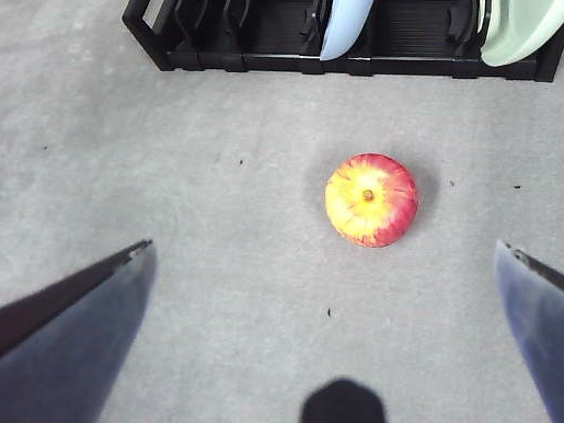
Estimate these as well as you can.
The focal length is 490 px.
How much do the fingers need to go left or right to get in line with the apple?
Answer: Right: 2.6 centimetres.
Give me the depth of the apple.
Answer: 36.7 centimetres.
